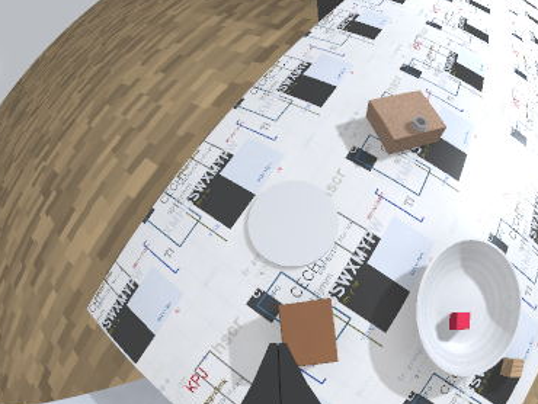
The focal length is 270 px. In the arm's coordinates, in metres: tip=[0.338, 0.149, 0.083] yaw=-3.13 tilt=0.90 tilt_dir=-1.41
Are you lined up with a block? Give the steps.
Block: pixel (308, 332)
Going straight down, the gripper lands at: (290, 333)
Gap right in the image ≈ 0.015 m
Gap up in the image ≈ 0.001 m
Image right, in the arm's axes = (cos(yaw), sin(yaw)) = (cos(-3.13), sin(-3.13)) = (-1.000, -0.012)
Image up, in the arm's axes = (-sin(yaw), cos(yaw)) = (0.012, -1.000)
Move = gap right × image right + gap up × image up = 0.015 × (-1.000, -0.012) + 0.001 × (0.012, -1.000) = (-0.015, -0.001) m
New position = tip + move = (0.338, 0.149) + (-0.015, -0.001) = (0.323, 0.148) m
Length of the move = √((-0.015)² + (-0.001)²) = 0.015 m
Lined up (within 0.02 m)? 0.015 < 0.02, so yes
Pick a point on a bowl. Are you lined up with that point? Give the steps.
Bowl: pixel (474, 291)
Going straight down, the gripper lands at: (290, 333)
Gap right in the image ≈ 0.200 m
Gap up in the image ≈ 0.026 m
Image right, in the arm's axes = (cos(yaw), sin(yaw)) = (cos(-3.13), sin(-3.13)) = (-1.000, -0.012)
Image up, in the arm's axes = (-sin(yaw), cos(yaw)) = (0.012, -1.000)
Move = gap right × image right + gap up × image up = 0.200 × (-1.000, -0.012) + 0.026 × (0.012, -1.000) = (-0.200, -0.028) m
New position = tip + move = (0.338, 0.149) + (-0.200, -0.028) = (0.138, 0.121) m
Length of the move = √((-0.200)² + (-0.028)²) = 0.202 m
Lined up (within 0.02 m)? 0.202 ≥ 0.02, so no
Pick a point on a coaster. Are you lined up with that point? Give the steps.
Coaster: pixel (292, 224)
Going straight down, the gripper lands at: (290, 333)
Gap right in the image ≈ 0.001 m
Gap up in the image ≈ 0.108 m
Image right, in the arm's axes = (cos(yaw), sin(yaw)) = (cos(-3.13), sin(-3.13)) = (-1.000, -0.012)
Image up, in the arm's axes = (-sin(yaw), cos(yaw)) = (0.012, -1.000)
Move = gap right × image right + gap up × image up = 0.001 × (-1.000, -0.012) + 0.108 × (0.012, -1.000) = (0.000, -0.108) m
New position = tip + move = (0.338, 0.149) + (0.000, -0.108) = (0.338, 0.041) m
Length of the move = √(0.000² + (-0.108)²) = 0.108 m
Lined up (within 0.02 m)? 0.108 ≥ 0.02, so no
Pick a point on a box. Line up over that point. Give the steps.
Box: pixel (400, 119)
Going straight down, the gripper lands at: (290, 333)
Gap right in the image ≈ 0.135 m
Gap up in the image ≈ 0.217 m
Image right, in the arm's axes = (cos(yaw), sin(yaw)) = (cos(-3.13), sin(-3.13)) = (-1.000, -0.012)
Image up, in the arm's axes = (-sin(yaw), cos(yaw)) = (0.012, -1.000)
Move = gap right × image right + gap up × image up = 0.135 × (-1.000, -0.012) + 0.217 × (0.012, -1.000) = (-0.132, -0.219) m
New position = tip + move = (0.338, 0.149) + (-0.132, -0.219) = (0.206, -0.070) m
Length of the move = √((-0.132)² + (-0.219)²) = 0.256 m
Lined up before the move (within 0.02 m)? 0.256 ≥ 0.02, so no
